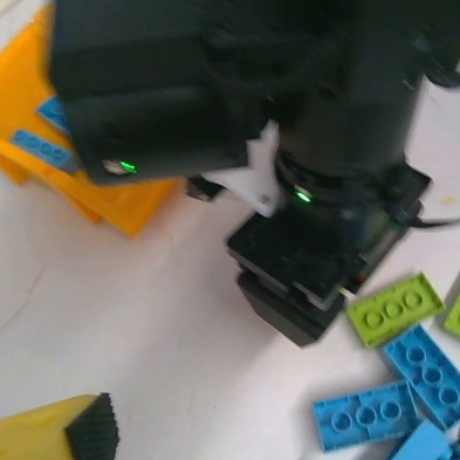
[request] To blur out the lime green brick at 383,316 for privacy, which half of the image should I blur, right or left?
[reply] Right
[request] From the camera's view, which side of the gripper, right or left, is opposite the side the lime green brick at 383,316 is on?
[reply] Left
